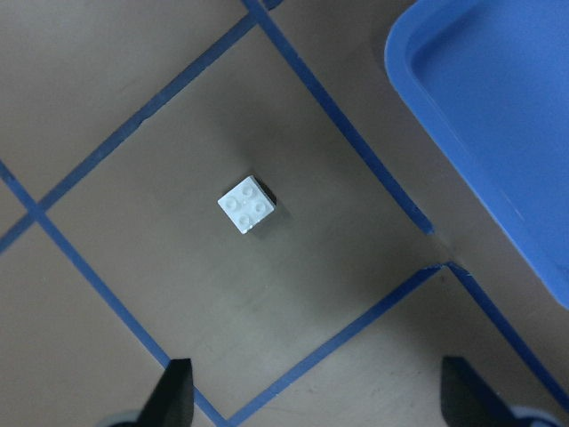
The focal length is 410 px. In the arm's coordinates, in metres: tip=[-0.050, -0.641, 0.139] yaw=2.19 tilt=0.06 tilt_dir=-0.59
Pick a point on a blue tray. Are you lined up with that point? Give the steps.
Blue tray: at (478, 67)
Where the gripper would land: (315, 267)
Offset right in the picture ≈ 0.112 m
Offset up in the picture ≈ 0.141 m
Picture right, in the arm's axes = (cos(yaw), sin(yaw)) = (cos(2.19), sin(2.19)) = (-0.580, 0.814)
Picture up, in the arm's axes = (-sin(yaw), cos(yaw)) = (-0.814, -0.580)
Move = offset right × picture right + offset up × picture up = 0.112 × (-0.580, 0.814) + 0.141 × (-0.814, -0.580) = (-0.180, 0.009) m
Target = tip + move = (-0.050, -0.641) + (-0.180, 0.009) = (-0.230, -0.632) m
Distance to move = √((-0.180)² + 0.009²) = 0.180 m
Lined up (within 0.02 m)? 0.180 ≥ 0.02, so no
